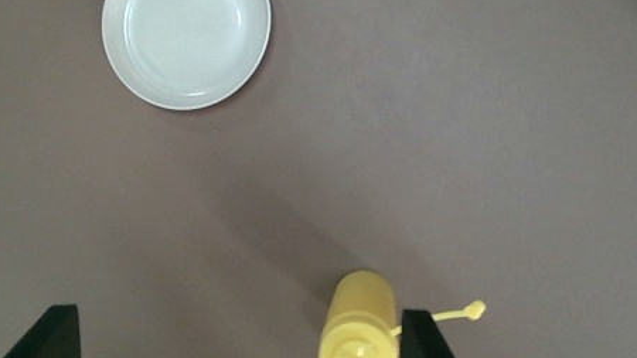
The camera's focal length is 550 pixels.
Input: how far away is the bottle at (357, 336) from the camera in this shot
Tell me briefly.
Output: Maybe 17.1 inches.
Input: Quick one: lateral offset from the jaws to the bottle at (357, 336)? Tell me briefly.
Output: 2.9 inches to the right or so.
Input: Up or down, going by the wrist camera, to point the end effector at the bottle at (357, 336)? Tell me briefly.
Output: I'd say down.
